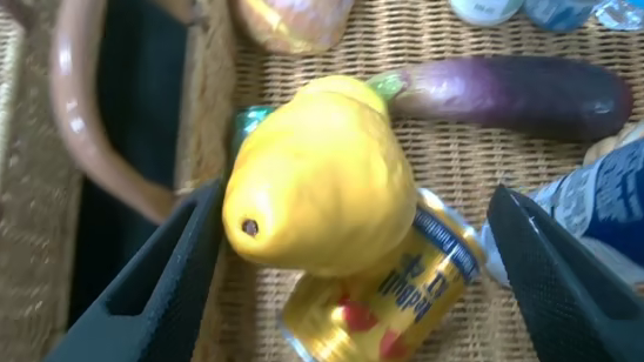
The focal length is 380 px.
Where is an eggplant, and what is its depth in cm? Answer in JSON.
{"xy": [508, 95], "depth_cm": 21.6}
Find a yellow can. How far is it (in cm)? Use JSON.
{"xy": [384, 307], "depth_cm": 16.3}
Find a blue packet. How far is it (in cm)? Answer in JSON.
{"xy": [625, 201], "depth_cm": 11.8}
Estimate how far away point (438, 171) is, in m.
0.246
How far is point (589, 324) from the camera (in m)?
0.078
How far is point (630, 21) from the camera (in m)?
0.255
